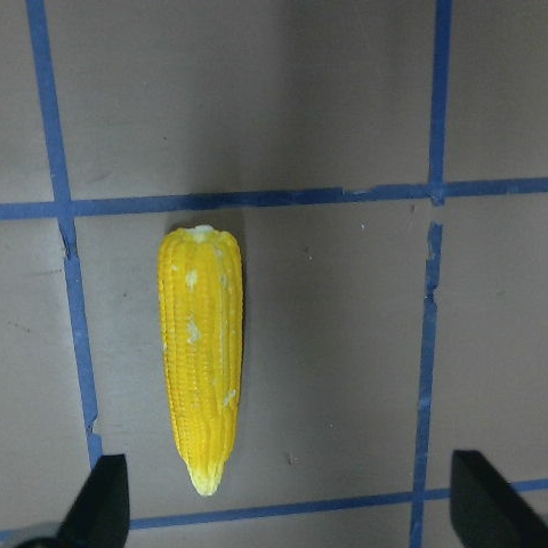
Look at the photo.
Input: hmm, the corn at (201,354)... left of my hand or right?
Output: left
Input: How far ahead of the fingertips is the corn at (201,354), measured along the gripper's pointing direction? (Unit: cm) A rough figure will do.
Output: 16cm
